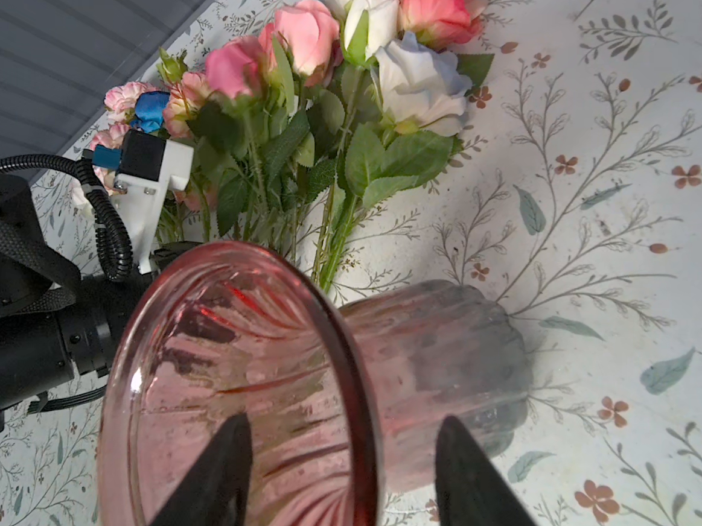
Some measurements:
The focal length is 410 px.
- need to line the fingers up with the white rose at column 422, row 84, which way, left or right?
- Right.
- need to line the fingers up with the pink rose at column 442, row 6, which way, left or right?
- Right.
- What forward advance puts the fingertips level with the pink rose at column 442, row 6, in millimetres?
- 249 mm.
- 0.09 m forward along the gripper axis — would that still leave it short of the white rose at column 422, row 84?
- Yes.
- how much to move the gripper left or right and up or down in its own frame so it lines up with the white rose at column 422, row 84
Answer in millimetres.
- Right 56 mm; up 34 mm.
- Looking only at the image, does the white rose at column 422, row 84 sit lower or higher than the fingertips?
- Higher.
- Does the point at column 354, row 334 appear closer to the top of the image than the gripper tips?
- Yes.
